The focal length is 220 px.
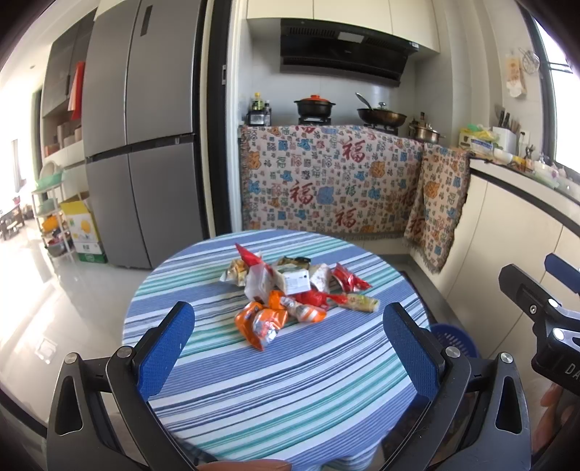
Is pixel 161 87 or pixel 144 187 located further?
pixel 144 187

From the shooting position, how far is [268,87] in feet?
4.38

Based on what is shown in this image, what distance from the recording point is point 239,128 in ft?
3.14

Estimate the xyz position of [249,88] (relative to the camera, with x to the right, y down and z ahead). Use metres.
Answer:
(-0.251, -0.975, 1.199)

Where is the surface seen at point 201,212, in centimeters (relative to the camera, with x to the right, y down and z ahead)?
(-46.0, -14.7, 111.4)

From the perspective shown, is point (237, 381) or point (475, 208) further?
point (475, 208)

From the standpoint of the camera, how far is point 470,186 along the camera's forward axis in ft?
2.45

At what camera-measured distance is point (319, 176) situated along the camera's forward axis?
1067 millimetres

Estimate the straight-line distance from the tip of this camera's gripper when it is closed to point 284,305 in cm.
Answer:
27.3

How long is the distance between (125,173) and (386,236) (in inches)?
60.29

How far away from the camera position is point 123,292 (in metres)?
1.10

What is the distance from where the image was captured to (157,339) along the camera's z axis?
0.07 meters

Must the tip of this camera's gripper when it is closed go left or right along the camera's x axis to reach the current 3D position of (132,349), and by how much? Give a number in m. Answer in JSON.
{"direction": "left", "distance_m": 0.059}

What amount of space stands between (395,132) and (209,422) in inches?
61.00

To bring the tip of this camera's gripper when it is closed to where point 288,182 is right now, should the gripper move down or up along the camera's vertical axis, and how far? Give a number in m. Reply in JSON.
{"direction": "up", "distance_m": 0.321}

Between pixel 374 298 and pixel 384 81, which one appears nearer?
pixel 374 298

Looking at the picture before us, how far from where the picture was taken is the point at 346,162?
1.03 meters

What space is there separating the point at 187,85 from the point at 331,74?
1018 millimetres

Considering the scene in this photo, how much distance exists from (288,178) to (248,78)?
0.72 metres

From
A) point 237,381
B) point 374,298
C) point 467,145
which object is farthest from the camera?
point 467,145

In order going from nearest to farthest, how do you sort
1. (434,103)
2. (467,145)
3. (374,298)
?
1. (374,298)
2. (467,145)
3. (434,103)

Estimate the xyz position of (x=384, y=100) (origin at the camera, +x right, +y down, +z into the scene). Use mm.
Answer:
(741, -1085, 1394)

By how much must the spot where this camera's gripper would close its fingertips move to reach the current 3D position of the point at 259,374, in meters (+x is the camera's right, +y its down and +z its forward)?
(-0.046, 0.178, 0.182)

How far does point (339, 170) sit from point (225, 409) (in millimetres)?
1051

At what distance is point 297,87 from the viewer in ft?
4.42

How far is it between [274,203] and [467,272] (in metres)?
1.01

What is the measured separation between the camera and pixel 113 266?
1.31 meters
